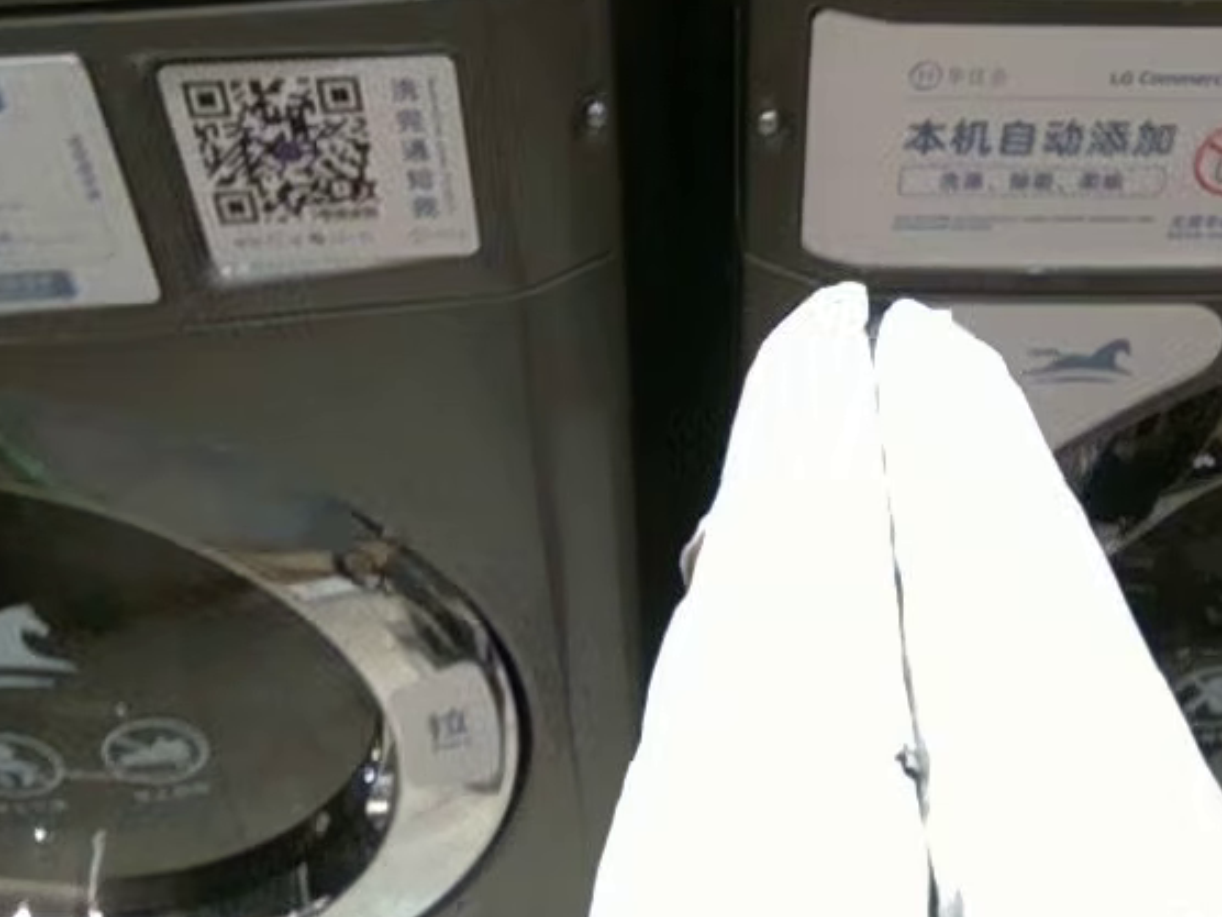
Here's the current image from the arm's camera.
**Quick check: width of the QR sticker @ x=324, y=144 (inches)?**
It's about 3.9 in across.

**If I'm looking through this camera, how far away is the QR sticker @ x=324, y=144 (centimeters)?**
I'd say 50.8 cm.

